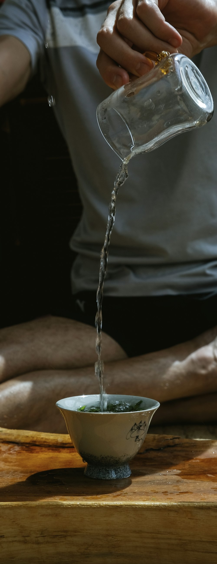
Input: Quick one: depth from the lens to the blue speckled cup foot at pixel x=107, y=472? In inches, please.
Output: Estimated at 24 inches.
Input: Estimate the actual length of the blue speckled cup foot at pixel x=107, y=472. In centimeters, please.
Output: My estimate is 4 centimeters.
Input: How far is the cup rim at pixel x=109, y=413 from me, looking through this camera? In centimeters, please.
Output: That's 57 centimeters.
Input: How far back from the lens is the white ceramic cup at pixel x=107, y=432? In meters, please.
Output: About 0.58 meters from the camera.
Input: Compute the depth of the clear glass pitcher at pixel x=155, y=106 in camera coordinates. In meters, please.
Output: The camera is 0.64 meters from the clear glass pitcher at pixel x=155, y=106.
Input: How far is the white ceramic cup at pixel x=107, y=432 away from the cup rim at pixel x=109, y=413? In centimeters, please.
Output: About 2 centimeters.
